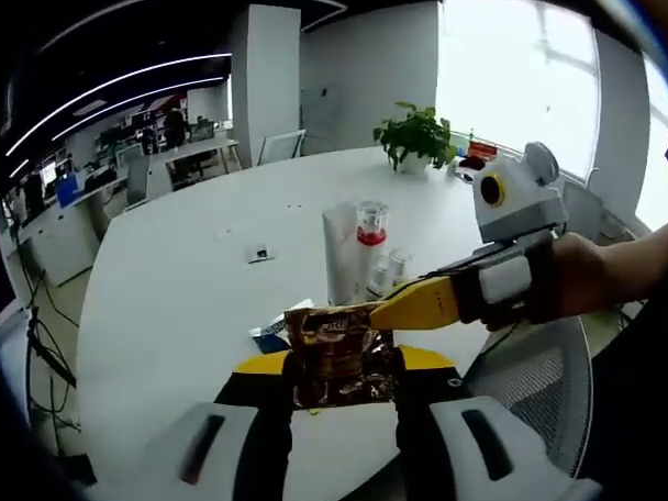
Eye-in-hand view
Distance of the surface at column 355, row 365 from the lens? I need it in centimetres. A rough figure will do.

About 12 centimetres.

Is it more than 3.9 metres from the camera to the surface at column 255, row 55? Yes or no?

No.

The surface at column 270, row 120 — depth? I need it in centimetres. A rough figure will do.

I'd say 255 centimetres.

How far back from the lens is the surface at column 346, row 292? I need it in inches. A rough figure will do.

It's 13 inches away.

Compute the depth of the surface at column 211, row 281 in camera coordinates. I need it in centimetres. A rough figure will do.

Estimated at 42 centimetres.

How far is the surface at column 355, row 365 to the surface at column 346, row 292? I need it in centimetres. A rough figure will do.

Roughly 21 centimetres in a straight line.

